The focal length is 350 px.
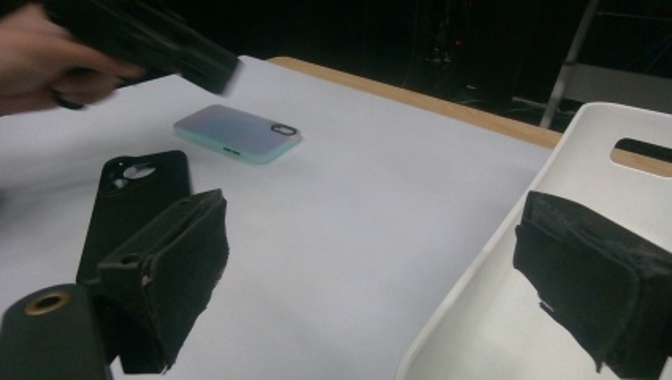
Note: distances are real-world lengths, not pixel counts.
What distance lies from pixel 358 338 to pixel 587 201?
222mm

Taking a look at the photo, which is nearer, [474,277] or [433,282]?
[474,277]

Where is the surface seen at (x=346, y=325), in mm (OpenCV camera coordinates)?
(7, 83, 209)

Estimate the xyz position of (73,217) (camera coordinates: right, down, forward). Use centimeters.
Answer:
(-22.0, 2.4, 28.7)

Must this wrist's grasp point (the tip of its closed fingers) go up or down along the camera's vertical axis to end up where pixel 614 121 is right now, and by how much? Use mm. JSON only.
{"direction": "up", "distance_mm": 56}

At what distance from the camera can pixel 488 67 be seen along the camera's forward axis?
1.74 metres

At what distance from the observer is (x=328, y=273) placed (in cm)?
24.1

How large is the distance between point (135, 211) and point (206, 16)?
120.5 centimetres

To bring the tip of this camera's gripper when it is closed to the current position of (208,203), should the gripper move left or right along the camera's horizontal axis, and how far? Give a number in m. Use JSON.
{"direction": "left", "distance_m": 0.040}

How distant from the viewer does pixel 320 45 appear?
5.227 ft

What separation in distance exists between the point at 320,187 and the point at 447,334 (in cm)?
20.8

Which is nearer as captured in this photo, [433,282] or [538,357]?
[538,357]

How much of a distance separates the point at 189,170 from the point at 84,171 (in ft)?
0.35

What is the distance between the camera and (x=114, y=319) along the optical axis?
0.06 metres

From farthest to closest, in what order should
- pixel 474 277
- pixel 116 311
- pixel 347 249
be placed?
1. pixel 347 249
2. pixel 474 277
3. pixel 116 311

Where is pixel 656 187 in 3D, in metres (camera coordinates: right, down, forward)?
(0.228, -0.001, 0.242)

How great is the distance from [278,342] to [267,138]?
0.769 feet

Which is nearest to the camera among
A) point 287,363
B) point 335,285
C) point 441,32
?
point 287,363

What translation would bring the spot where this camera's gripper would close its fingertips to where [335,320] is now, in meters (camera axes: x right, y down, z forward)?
(-0.009, 0.074, 0.099)

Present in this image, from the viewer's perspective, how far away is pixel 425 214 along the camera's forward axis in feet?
0.96

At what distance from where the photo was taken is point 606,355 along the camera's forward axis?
2.57 inches

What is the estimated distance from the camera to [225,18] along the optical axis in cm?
130.7

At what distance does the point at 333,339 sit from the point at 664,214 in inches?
9.94

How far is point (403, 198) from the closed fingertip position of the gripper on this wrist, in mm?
204

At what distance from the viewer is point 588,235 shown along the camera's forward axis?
0.07 metres

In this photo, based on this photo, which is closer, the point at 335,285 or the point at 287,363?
the point at 287,363

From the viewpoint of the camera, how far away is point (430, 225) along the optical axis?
28.0 cm
